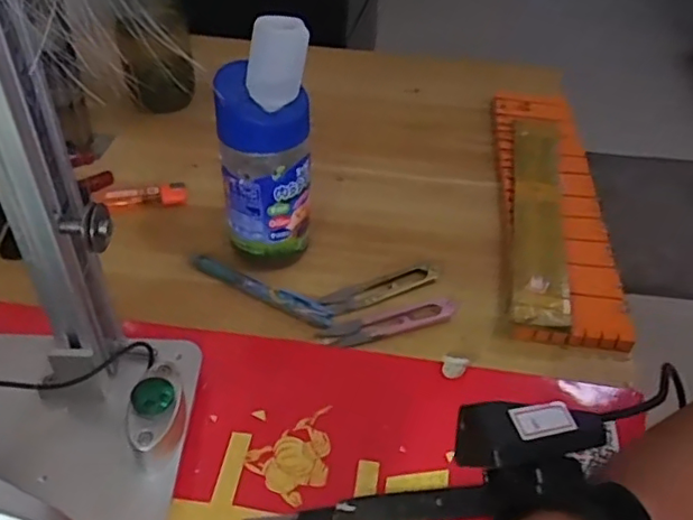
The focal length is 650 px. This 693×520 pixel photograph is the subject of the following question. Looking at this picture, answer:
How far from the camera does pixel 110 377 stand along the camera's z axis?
1.320 ft

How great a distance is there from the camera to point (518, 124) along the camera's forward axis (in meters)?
0.647

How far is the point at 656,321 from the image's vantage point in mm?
1413

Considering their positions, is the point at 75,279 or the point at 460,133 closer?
the point at 75,279

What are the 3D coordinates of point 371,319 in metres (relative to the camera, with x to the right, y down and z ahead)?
(0.018, 0.044, 0.476)

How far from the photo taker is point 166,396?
1.183 ft

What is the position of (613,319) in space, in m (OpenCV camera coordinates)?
(0.193, 0.043, 0.471)

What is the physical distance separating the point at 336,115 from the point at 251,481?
42.1 cm

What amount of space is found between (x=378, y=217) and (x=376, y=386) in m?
0.176

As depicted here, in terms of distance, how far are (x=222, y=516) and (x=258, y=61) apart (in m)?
0.275

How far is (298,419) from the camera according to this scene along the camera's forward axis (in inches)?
16.31

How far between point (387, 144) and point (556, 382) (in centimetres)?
30.1

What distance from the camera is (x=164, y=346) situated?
0.426 metres

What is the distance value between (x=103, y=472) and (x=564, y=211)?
407 mm

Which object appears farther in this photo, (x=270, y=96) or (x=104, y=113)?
(x=104, y=113)

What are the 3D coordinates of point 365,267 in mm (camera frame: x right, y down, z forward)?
(15, 6, 520)

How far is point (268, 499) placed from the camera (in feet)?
1.222

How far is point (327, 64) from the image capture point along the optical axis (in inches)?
29.67

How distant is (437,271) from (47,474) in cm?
30.2

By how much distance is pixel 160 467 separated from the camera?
366 millimetres

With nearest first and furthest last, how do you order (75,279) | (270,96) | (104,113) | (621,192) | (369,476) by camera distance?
(75,279), (369,476), (270,96), (104,113), (621,192)

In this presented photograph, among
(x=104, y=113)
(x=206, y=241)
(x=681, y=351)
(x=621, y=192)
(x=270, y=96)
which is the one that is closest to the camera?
(x=270, y=96)

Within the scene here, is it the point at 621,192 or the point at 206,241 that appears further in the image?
the point at 621,192
